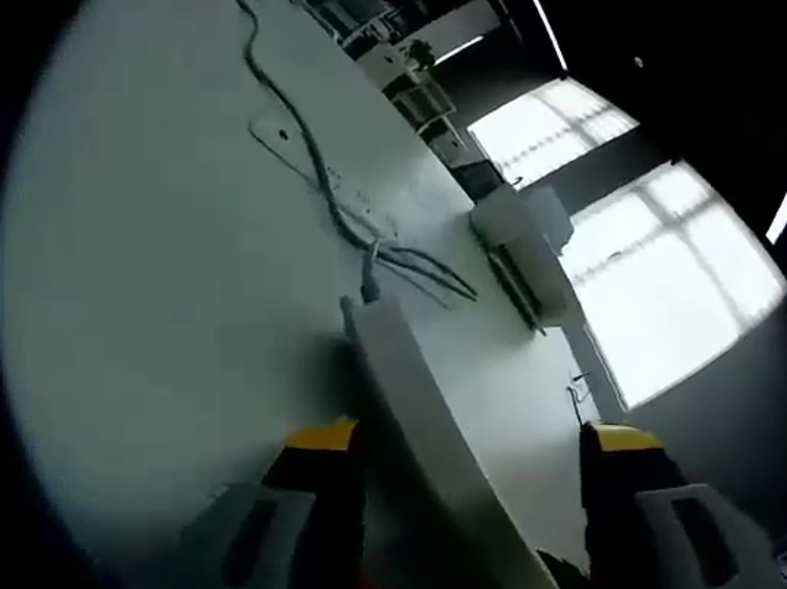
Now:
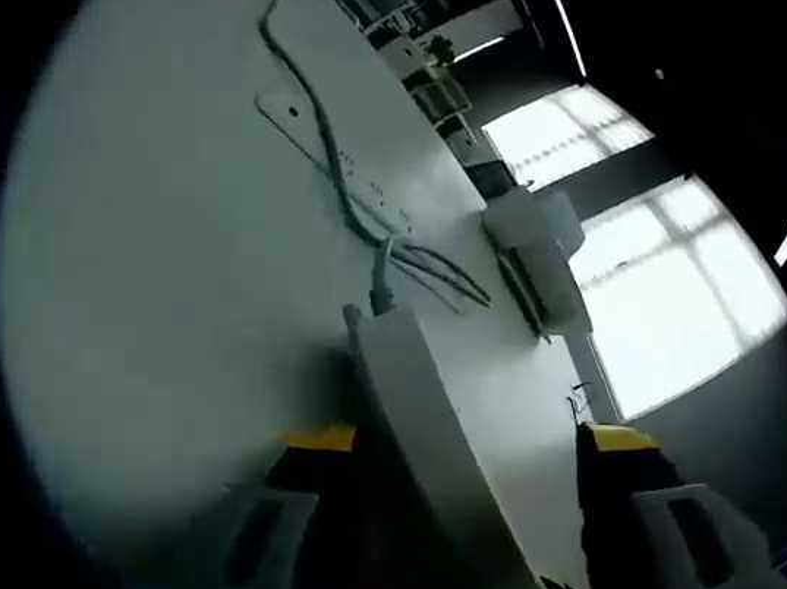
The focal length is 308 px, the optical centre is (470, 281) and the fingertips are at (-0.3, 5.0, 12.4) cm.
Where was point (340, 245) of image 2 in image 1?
[332, 248]
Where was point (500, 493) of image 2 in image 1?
[503, 491]
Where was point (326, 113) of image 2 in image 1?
[312, 133]
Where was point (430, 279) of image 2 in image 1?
[418, 277]
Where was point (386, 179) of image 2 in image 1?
[371, 188]
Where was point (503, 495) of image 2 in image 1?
[506, 494]
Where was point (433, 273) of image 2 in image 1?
[420, 271]
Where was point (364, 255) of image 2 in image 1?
[354, 258]
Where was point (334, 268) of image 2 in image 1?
[327, 269]
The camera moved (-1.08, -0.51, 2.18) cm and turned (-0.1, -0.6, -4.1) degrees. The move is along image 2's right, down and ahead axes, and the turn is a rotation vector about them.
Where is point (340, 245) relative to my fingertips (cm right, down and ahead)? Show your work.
Match in image 1: (332, 248)
Lens distortion: small
Without the rotation = (332, 248) rotated by (0.1, 0.6, 4.1) degrees = (339, 238)
Shift in y = 238 − 245 = -7 px, too small to triangulate
Depth ≈ 17.7 cm
Right of the camera ≈ -8.0 cm
Down from the camera ≈ -2.2 cm
From the fingertips = (right, down, depth) − fingertips = (-8.0, -2.2, 17.7) − (-0.3, 5.0, 12.4) = (-7.7, -7.2, 5.3) cm
If I closed now, would that point be between the fingertips? no
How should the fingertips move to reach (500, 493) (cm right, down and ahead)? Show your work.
Match in image 1: (503, 491)
Lens distortion: too large to triangulate
Depth ≈ 21.4 cm
Right of the camera ≈ 2.5 cm
Down from the camera ≈ 17.8 cm
From the fingertips = (right, down, depth) − fingertips = (2.5, 17.8, 21.4) − (-0.3, 5.0, 12.4) = (2.8, 12.8, 9.0) cm
If I closed now, would that point be between the fingertips? no
